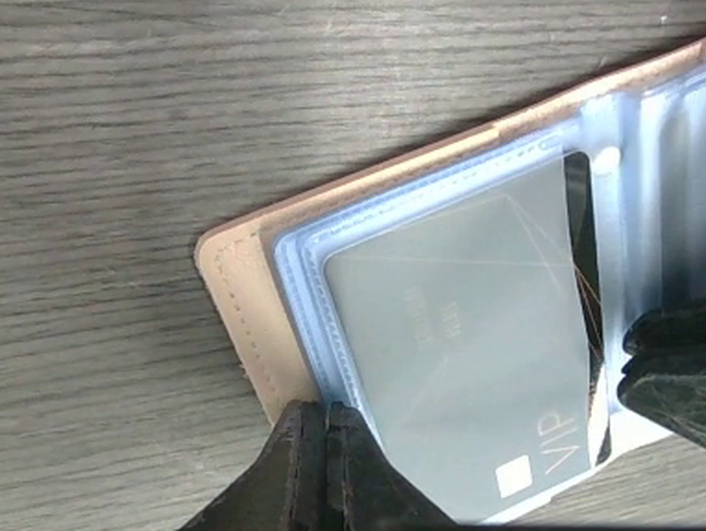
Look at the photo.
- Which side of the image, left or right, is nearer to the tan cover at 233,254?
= left
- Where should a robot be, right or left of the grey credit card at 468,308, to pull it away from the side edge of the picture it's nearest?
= left
